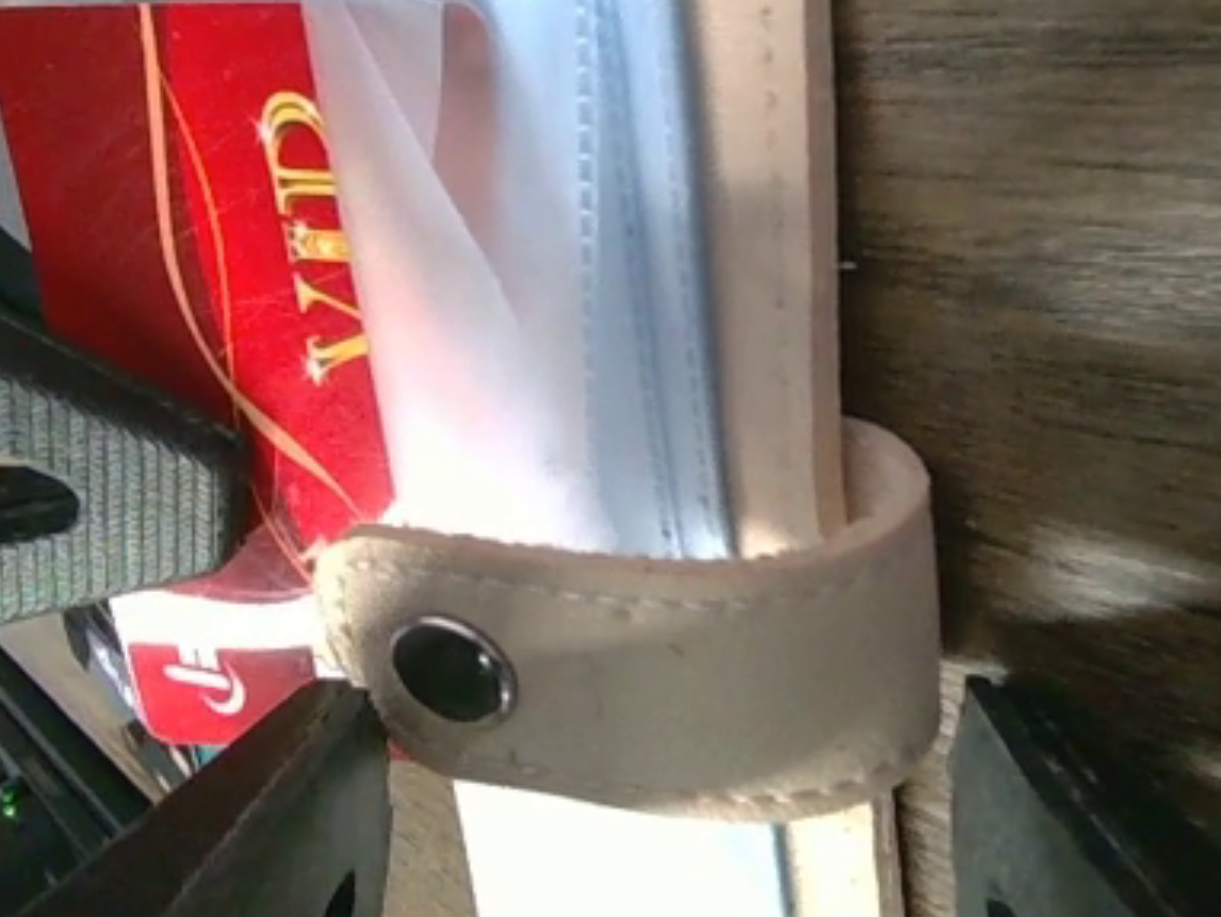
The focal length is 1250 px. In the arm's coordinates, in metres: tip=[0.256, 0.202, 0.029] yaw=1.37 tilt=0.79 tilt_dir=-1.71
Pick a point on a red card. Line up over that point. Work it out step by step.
Red card: pixel (164, 129)
Going straight down, the gripper lands at: (672, 753)
Error right in the picture ~ -0.062 m
Error up in the picture ~ 0.035 m
Picture right, in the arm's axes = (cos(yaw), sin(yaw)) = (cos(1.37), sin(1.37)) = (0.199, 0.980)
Picture up, in the arm's axes = (-sin(yaw), cos(yaw)) = (-0.980, 0.199)
Move = error right * picture right + error up * picture up = -0.062 * (0.199, 0.980) + 0.035 * (-0.980, 0.199) = (-0.047, -0.054) m
New position = tip + move = (0.256, 0.202) + (-0.047, -0.054) = (0.209, 0.148) m
Length of the move = sqrt((-0.047)**2 + (-0.054)**2) = 0.072 m
Lined up already (within 0.02 m)? 0.072 >= 0.02, so no
